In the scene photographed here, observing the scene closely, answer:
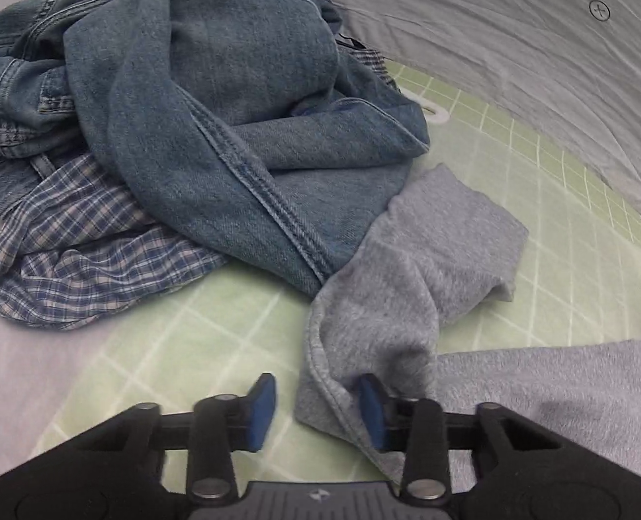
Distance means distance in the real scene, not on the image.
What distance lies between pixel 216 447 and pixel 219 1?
254 mm

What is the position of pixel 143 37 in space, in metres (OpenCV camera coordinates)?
(-0.100, -0.131, 0.162)

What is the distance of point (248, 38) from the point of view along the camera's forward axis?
192mm

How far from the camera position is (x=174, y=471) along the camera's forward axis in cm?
13.1

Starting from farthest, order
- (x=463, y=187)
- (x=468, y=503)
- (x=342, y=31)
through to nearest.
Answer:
(x=342, y=31) > (x=463, y=187) > (x=468, y=503)

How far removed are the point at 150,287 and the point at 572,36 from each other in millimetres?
516

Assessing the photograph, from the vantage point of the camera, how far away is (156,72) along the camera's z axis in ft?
0.536

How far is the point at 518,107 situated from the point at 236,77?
371 millimetres

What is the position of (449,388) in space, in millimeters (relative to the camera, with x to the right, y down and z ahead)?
(64, 63, 164)

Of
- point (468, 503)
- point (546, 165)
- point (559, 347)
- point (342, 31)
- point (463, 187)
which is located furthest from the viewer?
point (342, 31)

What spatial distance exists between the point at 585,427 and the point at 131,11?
1.242 ft

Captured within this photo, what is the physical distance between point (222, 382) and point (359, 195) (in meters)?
0.141

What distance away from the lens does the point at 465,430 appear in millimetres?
85

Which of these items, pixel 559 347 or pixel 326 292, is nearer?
pixel 326 292

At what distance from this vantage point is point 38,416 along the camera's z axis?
13.0 centimetres

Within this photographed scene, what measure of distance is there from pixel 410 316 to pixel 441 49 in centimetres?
40.2

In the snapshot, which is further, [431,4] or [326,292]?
[431,4]

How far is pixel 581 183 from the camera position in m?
0.351

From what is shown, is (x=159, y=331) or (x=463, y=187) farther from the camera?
(x=463, y=187)

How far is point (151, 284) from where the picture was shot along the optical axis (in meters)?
0.174

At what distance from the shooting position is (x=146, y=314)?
0.174m

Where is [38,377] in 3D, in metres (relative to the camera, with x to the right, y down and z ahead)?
(-0.148, 0.058, 0.141)

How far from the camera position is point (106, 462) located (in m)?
0.058
